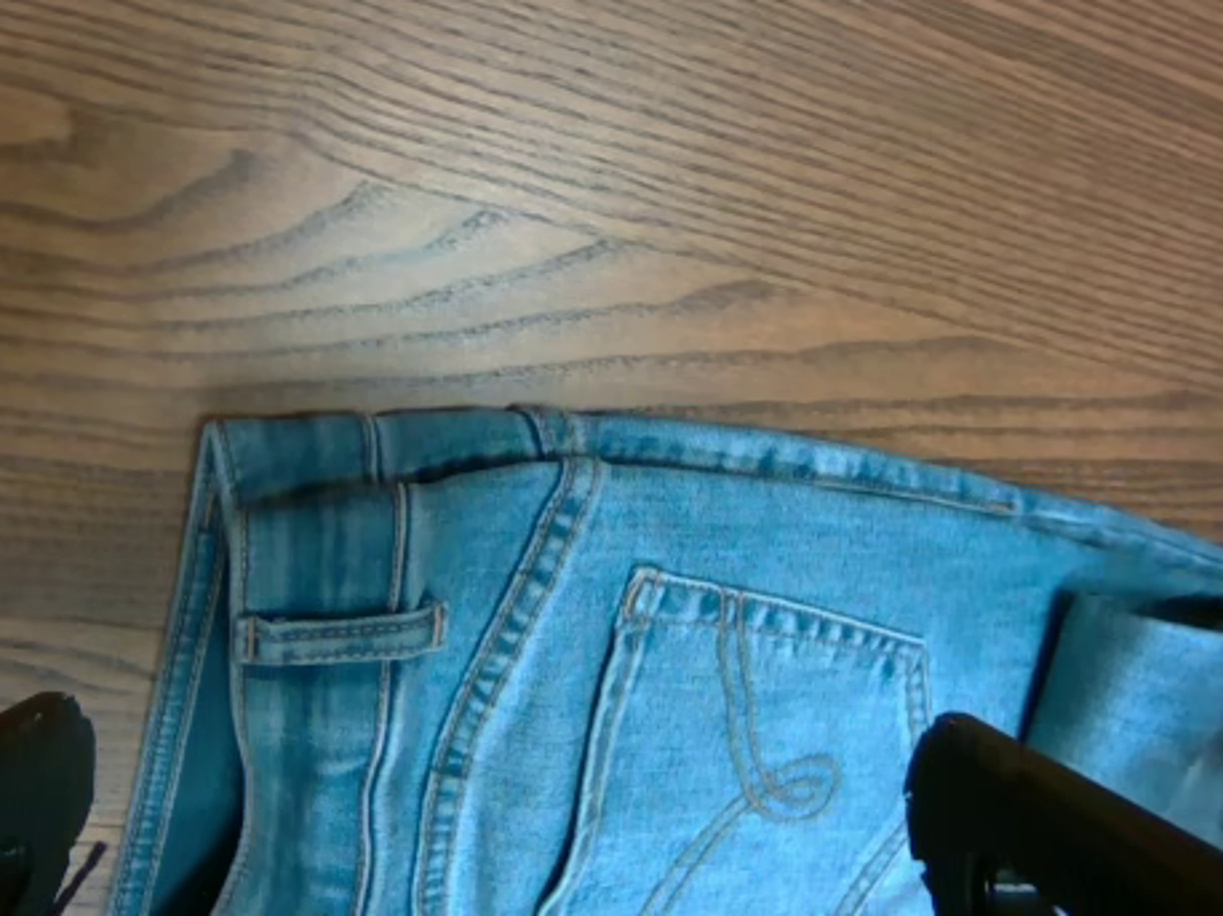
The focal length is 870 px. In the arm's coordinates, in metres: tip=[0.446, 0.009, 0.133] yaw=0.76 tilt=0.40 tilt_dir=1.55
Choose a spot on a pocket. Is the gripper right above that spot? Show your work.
Pocket: pixel (757, 727)
Going straight down, the gripper lands at: (370, 507)
Error right in the picture ~ 0.116 m
Error up in the picture ~ -0.080 m
Picture right, in the arm's axes = (cos(yaw), sin(yaw)) = (cos(0.76), sin(0.76)) = (0.725, 0.689)
Picture up, in the arm's axes = (-sin(yaw), cos(yaw)) = (-0.689, 0.725)
Move = error right * picture right + error up * picture up = 0.116 * (0.725, 0.689) + (-0.080) * (-0.689, 0.725) = (0.139, 0.022) m
Goal = tip + move = (0.446, 0.009) + (0.139, 0.022) = (0.585, 0.031) m
Distance to move = sqrt(0.139**2 + 0.022**2) = 0.141 m
Lined up (within 0.02 m)? 0.141 >= 0.02, so no
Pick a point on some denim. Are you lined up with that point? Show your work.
Denim: pixel (578, 644)
Going straight down, the gripper lands at: (370, 507)
Error right in the picture ~ 0.054 m
Error up in the picture ~ -0.043 m
Picture right, in the arm's axes = (cos(yaw), sin(yaw)) = (cos(0.76), sin(0.76)) = (0.725, 0.689)
Picture up, in the arm's axes = (-sin(yaw), cos(yaw)) = (-0.689, 0.725)
Move = error right * picture right + error up * picture up = 0.054 * (0.725, 0.689) + (-0.043) * (-0.689, 0.725) = (0.069, 0.006) m
Goal = tip + move = (0.446, 0.009) + (0.069, 0.006) = (0.515, 0.015) m
Distance to move = sqrt(0.069**2 + 0.006**2) = 0.069 m
Lined up (within 0.02 m)? 0.069 >= 0.02, so no
